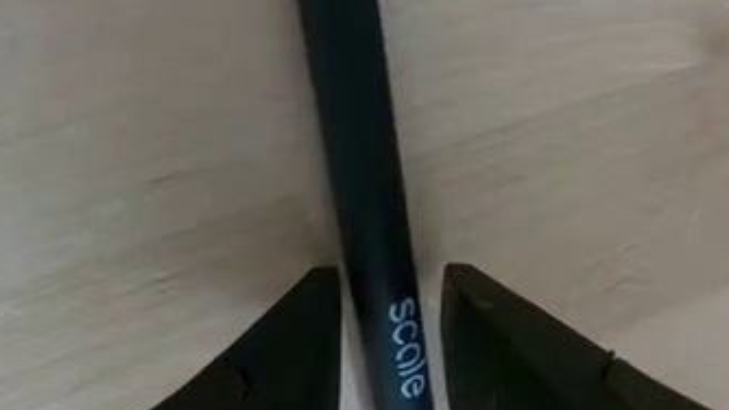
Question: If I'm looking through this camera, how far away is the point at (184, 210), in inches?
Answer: 3.8

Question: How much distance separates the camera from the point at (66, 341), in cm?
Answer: 9.7

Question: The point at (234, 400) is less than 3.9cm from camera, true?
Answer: No

